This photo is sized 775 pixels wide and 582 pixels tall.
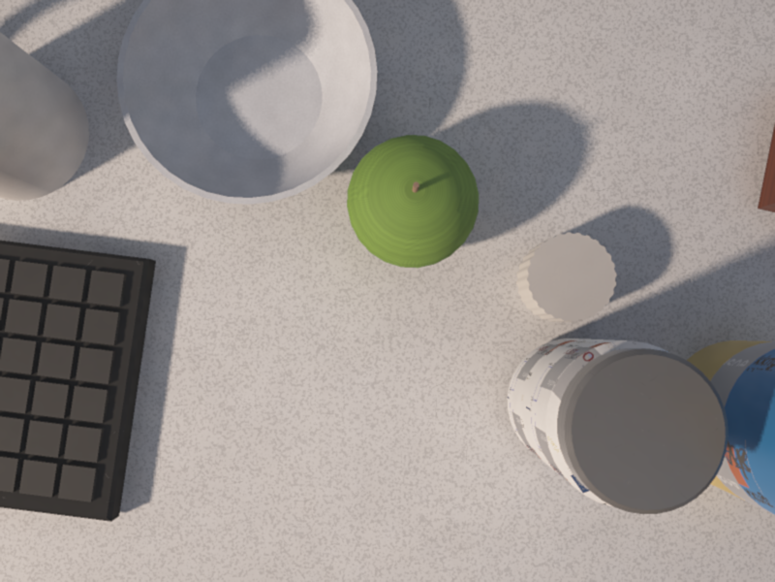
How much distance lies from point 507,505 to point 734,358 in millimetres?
130

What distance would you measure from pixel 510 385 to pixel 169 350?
6.87 inches

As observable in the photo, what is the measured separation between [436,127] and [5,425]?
0.261 m

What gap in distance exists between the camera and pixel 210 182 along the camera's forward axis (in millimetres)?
337

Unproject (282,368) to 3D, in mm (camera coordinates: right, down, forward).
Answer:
(-54, 39, 356)

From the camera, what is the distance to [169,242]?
0.359 meters

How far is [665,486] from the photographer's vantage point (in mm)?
244

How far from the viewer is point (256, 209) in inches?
14.19

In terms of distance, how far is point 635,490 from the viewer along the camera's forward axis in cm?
24.4

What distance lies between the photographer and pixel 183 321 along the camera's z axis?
1.171 ft

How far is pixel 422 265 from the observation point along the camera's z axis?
0.325 m

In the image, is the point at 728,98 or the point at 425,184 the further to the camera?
the point at 728,98

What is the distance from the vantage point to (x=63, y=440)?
340 mm

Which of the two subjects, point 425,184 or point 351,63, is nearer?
point 425,184

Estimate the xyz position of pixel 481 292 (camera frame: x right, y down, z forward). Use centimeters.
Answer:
(4.9, 0.1, 35.8)

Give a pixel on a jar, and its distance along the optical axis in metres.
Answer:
(620, 421), 0.245 metres

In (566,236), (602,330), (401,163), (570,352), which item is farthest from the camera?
(602,330)

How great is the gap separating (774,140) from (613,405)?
20.2cm
